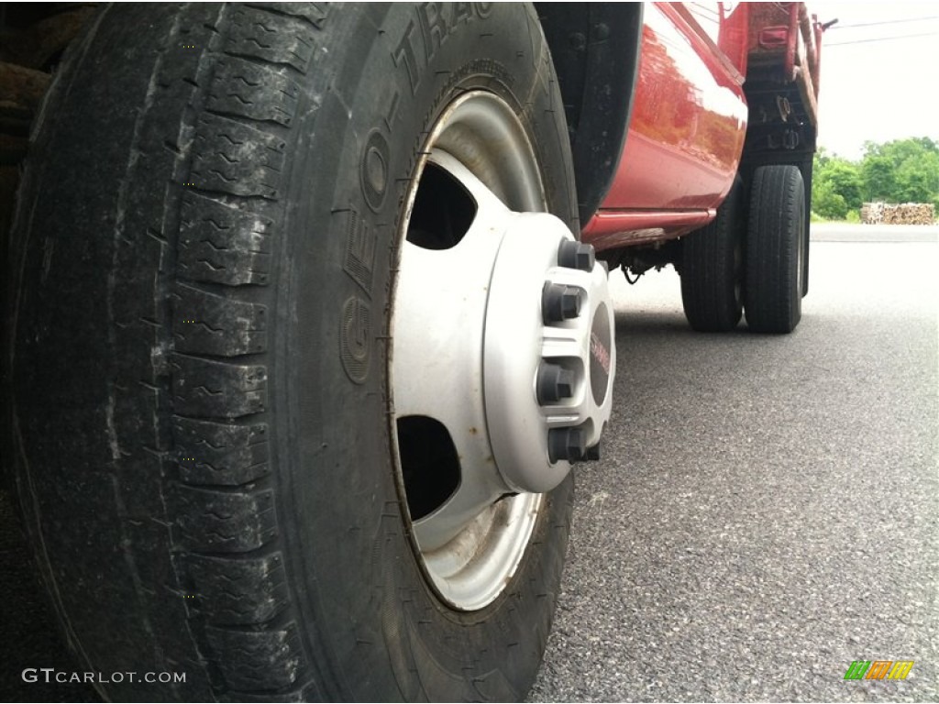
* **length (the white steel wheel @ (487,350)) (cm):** 43.0
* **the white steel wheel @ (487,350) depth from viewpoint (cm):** 107.5
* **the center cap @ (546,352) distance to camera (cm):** 109.8
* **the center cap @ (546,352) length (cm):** 23.0
